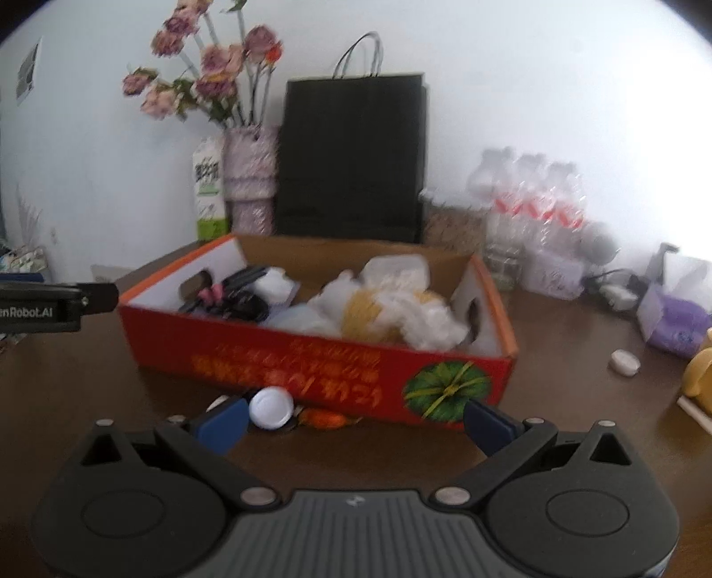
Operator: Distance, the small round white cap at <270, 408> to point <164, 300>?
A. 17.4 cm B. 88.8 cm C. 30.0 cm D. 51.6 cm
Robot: A
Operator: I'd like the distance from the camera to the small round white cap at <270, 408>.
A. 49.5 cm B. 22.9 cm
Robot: B
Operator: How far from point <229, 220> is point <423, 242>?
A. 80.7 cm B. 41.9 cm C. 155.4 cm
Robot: B
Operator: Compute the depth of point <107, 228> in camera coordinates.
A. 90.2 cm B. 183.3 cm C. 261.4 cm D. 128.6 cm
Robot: A
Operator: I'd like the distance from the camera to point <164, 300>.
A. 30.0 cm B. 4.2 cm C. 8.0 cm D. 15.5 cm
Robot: A
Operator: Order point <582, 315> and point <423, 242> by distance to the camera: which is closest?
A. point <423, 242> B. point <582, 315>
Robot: B
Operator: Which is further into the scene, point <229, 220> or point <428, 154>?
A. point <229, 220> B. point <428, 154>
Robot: A
